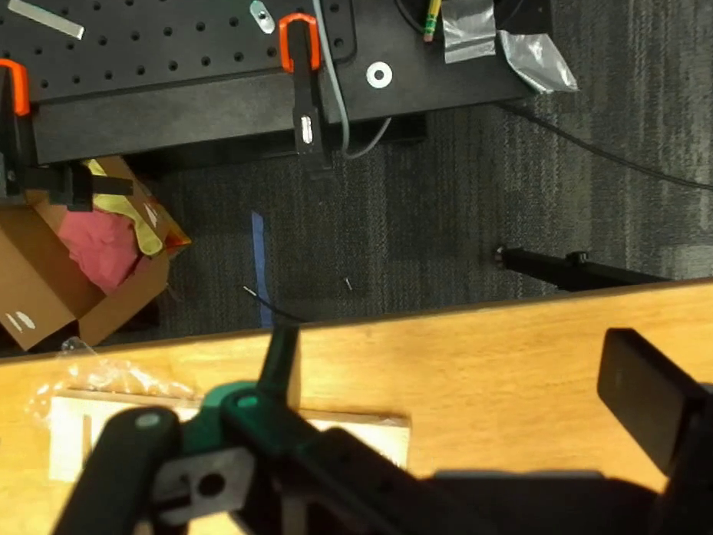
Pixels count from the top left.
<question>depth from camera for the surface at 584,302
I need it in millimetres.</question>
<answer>Around 338 mm.</answer>
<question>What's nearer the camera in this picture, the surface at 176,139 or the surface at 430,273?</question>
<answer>The surface at 176,139.</answer>
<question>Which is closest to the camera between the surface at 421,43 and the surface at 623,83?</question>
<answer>The surface at 421,43.</answer>
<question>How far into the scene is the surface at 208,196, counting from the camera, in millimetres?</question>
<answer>Around 1201 mm.</answer>
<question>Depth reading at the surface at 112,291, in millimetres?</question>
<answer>Around 1130 mm.</answer>
